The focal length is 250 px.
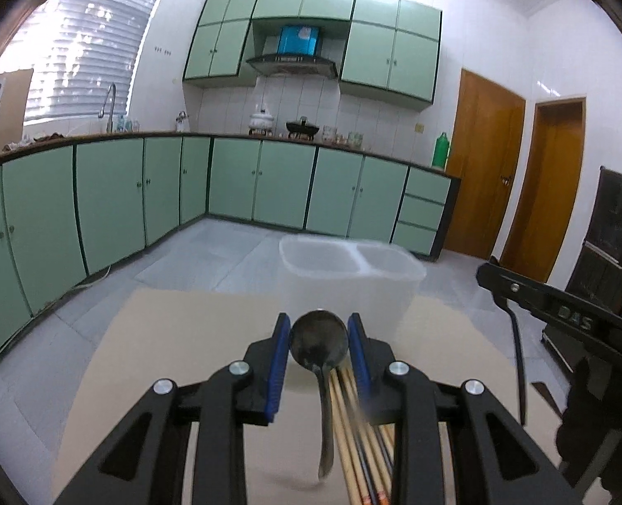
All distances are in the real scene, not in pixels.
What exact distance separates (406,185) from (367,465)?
1960mm

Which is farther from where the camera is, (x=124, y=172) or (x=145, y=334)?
(x=124, y=172)

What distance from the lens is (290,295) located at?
0.214 metres

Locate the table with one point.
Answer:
[173,340]

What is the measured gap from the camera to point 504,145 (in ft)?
6.458

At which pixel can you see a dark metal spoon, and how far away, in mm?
(320, 340), 124 mm

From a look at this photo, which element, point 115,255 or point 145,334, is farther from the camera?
point 115,255

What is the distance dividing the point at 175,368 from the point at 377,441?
211 millimetres

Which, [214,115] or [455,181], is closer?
[455,181]

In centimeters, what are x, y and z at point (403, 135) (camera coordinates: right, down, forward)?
(89.7, -115.0, 217.5)

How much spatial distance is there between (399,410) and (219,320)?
0.280m

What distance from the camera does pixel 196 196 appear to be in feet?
6.478

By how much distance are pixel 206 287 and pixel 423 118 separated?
2.382 metres

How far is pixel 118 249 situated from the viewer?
1.161 m

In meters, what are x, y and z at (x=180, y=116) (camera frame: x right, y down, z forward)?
(-1.259, -1.309, 1.948)

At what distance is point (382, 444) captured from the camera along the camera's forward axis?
17.0 centimetres

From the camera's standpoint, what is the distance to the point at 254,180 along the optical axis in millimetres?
2041

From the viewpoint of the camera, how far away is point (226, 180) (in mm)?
2077

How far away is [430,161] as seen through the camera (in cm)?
221.8
